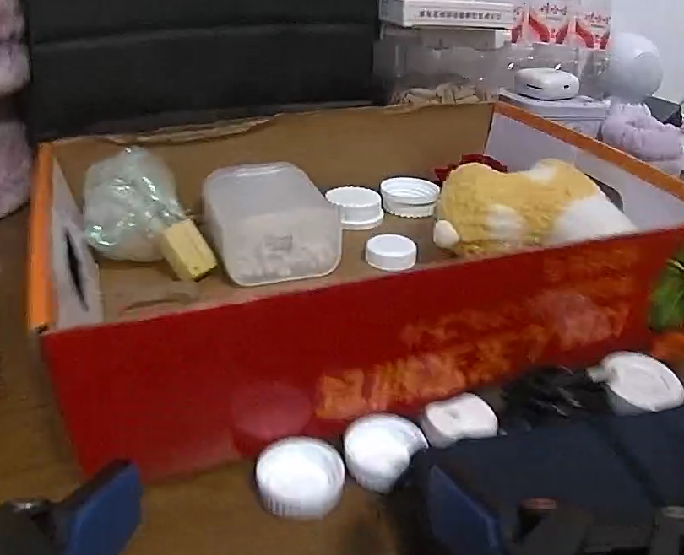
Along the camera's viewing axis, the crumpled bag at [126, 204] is 0.331 m out.
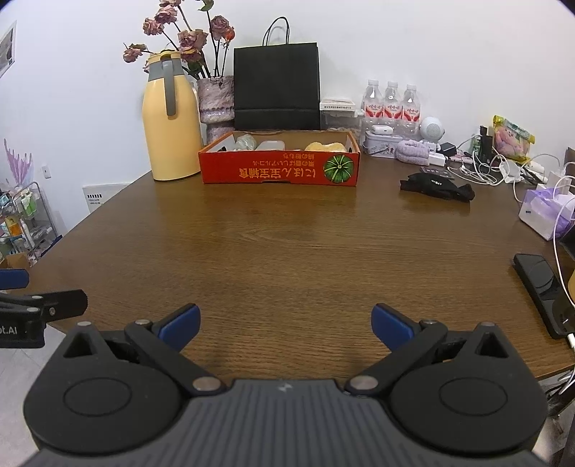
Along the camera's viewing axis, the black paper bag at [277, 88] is 0.671 m out.
